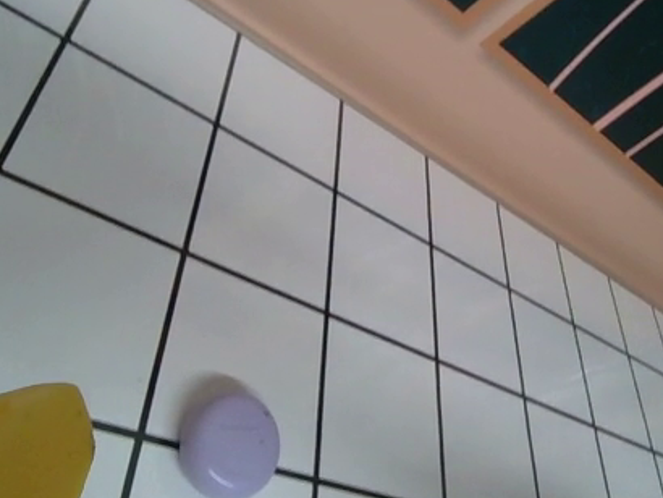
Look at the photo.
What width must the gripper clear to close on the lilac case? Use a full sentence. Width-wise, the lilac case comes in at 1.8 inches.
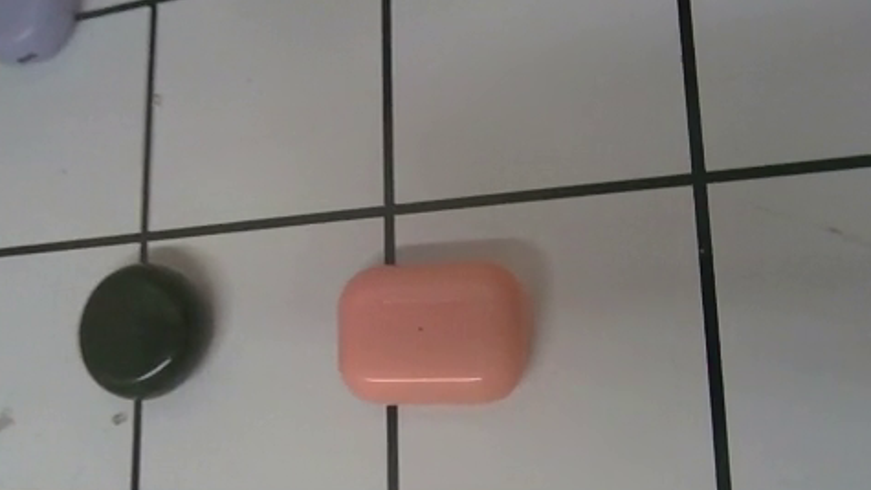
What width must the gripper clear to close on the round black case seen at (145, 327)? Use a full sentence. Width-wise, the round black case seen at (145, 327) comes in at 1.9 inches.
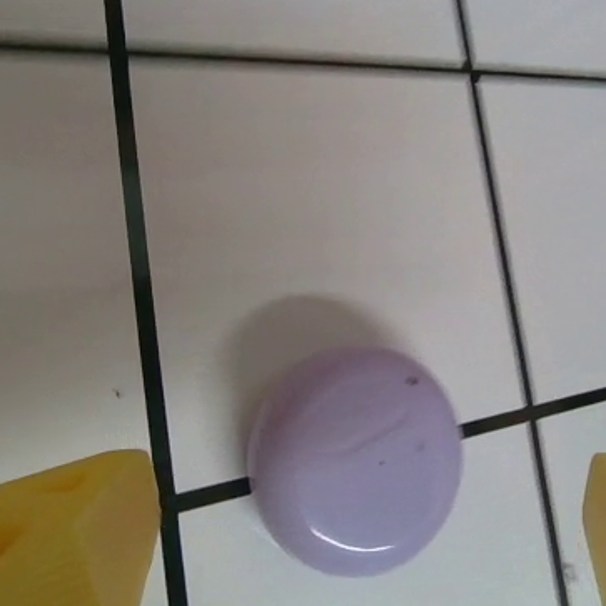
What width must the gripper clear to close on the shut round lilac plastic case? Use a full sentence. Width-wise, the shut round lilac plastic case comes in at 1.9 inches.
